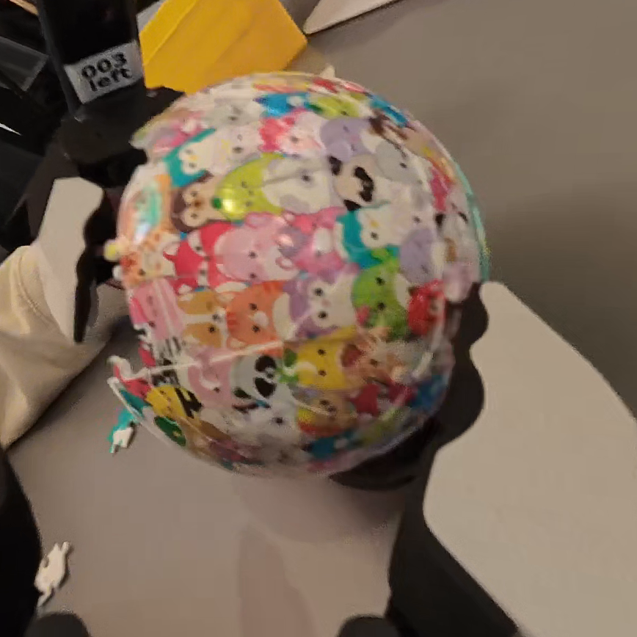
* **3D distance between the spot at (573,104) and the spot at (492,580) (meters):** 0.245
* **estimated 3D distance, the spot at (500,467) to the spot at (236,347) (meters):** 0.066
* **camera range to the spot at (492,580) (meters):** 0.069
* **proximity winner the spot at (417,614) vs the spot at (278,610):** spot at (417,614)
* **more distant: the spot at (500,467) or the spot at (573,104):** spot at (573,104)
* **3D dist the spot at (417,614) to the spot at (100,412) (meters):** 0.372
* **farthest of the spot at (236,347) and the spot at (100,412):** spot at (100,412)
